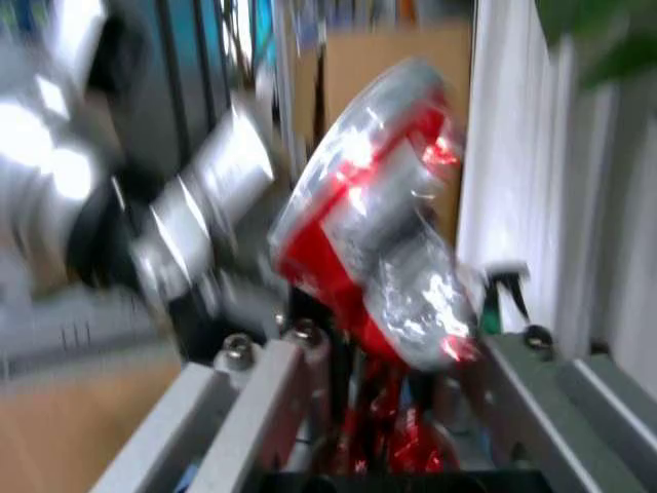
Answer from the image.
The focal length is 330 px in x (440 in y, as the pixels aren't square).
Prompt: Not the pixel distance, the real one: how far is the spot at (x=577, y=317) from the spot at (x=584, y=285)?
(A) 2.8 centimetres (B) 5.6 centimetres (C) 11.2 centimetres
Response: (B) 5.6 centimetres

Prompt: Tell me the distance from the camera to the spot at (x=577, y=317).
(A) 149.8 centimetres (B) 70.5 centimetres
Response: (B) 70.5 centimetres

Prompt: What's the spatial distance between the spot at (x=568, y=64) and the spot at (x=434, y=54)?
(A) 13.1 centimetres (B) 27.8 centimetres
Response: (B) 27.8 centimetres

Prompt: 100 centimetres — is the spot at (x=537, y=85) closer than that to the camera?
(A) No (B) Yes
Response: (B) Yes

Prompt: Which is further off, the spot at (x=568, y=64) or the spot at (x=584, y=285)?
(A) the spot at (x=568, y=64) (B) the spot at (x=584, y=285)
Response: (B) the spot at (x=584, y=285)

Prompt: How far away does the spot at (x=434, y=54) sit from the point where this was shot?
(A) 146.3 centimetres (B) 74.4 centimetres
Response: (B) 74.4 centimetres

